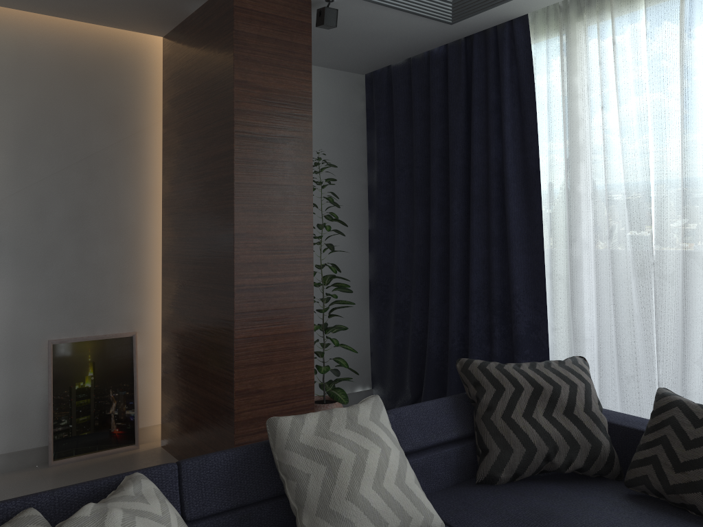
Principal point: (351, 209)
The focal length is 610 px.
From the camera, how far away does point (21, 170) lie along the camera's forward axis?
3.45 meters

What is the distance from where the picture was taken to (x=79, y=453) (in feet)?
11.5

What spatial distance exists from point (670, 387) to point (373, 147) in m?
2.63

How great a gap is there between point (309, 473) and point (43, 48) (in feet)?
9.75

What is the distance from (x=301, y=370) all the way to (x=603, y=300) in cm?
163

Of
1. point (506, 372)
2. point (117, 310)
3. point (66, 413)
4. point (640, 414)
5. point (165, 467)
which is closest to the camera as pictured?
point (165, 467)

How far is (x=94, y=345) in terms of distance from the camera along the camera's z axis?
363cm

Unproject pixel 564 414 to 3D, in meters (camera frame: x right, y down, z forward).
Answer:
(0.84, 0.81, 2.39)

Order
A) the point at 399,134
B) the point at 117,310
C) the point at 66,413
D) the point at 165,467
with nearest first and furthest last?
the point at 165,467
the point at 66,413
the point at 117,310
the point at 399,134

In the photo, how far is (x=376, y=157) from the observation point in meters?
4.62

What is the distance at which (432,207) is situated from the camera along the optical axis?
4100mm

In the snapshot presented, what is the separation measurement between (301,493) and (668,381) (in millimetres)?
2045

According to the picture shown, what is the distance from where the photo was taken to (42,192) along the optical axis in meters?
3.51

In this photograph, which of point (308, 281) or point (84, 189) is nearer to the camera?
point (308, 281)

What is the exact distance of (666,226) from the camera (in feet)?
9.68

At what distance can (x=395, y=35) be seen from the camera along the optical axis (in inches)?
152

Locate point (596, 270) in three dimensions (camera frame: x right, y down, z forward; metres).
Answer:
(1.31, 0.32, 3.23)

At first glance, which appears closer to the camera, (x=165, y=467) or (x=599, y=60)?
(x=165, y=467)

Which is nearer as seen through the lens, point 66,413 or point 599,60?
point 599,60

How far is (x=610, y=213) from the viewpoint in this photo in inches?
124

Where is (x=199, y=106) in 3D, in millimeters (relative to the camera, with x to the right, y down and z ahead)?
(-835, -568, 3329)

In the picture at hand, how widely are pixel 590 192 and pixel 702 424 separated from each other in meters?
1.48

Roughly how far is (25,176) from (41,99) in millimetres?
456
